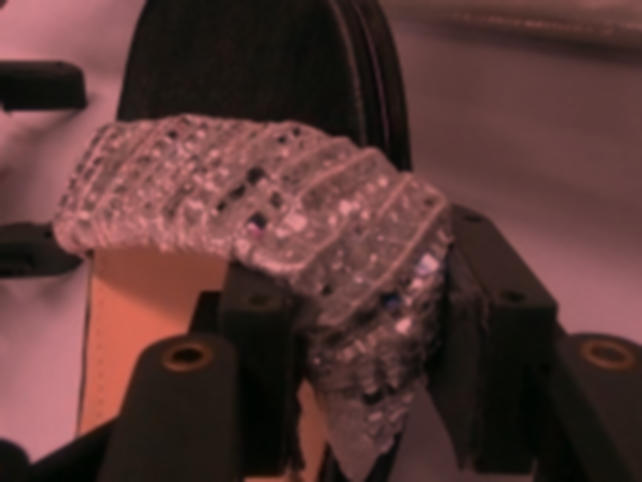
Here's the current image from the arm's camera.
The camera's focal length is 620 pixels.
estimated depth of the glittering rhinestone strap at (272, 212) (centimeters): 8.5
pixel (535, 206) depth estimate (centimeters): 15.0
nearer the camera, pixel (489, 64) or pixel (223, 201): pixel (223, 201)
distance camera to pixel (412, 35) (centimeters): 19.6
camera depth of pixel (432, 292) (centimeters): 8.9
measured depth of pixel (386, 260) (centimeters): 8.6
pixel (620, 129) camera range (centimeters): 14.6
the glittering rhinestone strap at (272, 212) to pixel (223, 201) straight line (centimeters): 0.7
